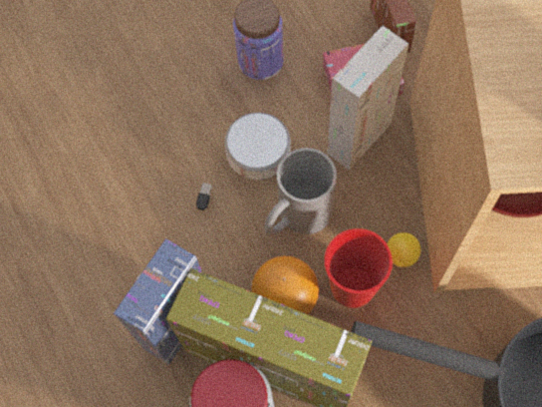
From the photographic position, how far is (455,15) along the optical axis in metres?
0.801

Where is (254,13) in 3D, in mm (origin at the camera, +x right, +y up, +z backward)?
(-21, 241, -1036)

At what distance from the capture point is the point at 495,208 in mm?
987

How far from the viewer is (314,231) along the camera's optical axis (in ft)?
3.406

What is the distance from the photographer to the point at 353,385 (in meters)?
0.805

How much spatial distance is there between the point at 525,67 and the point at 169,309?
0.437 metres

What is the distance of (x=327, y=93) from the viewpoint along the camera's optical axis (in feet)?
3.669

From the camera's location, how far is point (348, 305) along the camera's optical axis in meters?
0.992

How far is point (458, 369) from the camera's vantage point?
87.5cm

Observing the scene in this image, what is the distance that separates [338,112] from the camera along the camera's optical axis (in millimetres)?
960

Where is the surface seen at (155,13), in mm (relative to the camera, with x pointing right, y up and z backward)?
(-164, 271, -1176)

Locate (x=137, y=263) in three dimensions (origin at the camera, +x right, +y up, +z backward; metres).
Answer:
(-0.167, -0.076, -1.035)

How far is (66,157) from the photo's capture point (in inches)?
43.09
